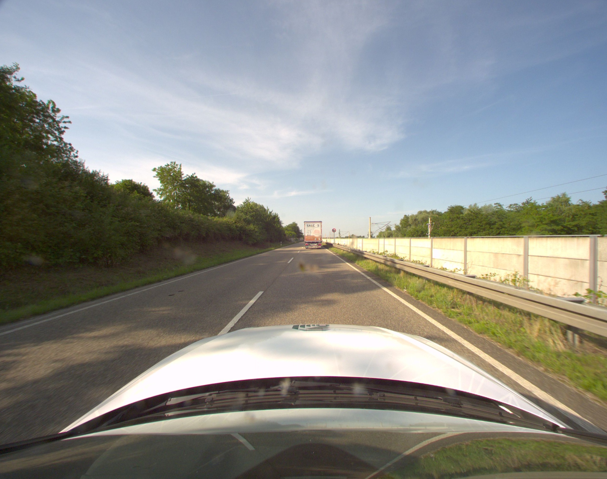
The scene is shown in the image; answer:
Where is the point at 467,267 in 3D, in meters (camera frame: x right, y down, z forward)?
(12.44, 2.26, 17.74)

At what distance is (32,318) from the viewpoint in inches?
176

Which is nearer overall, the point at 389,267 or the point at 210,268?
the point at 389,267

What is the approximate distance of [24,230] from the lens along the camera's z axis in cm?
767

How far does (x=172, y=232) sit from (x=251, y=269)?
34.3 feet

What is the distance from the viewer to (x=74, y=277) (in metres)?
8.27

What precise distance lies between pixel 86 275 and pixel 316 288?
900 cm

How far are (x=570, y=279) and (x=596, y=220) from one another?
74.4m

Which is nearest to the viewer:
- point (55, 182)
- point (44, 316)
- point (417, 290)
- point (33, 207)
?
point (44, 316)

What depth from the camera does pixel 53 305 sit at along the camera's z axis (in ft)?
16.6

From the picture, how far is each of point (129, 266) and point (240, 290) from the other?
315 inches

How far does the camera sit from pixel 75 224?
27.3 ft

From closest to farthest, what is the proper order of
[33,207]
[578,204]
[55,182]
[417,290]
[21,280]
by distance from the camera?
[417,290]
[21,280]
[33,207]
[55,182]
[578,204]

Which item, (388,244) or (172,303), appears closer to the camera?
(172,303)

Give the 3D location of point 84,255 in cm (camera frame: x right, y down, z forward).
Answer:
(-924, 68, 939)

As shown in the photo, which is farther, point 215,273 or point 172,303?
point 215,273

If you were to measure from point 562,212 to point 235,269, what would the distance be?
283 feet

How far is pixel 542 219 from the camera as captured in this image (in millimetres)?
54893

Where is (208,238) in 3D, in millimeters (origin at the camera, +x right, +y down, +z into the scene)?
(-11038, 94, 25347)

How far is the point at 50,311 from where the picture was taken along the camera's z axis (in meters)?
4.85

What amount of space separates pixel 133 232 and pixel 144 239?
918mm

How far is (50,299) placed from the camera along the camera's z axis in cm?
608

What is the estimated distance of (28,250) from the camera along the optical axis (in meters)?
7.83
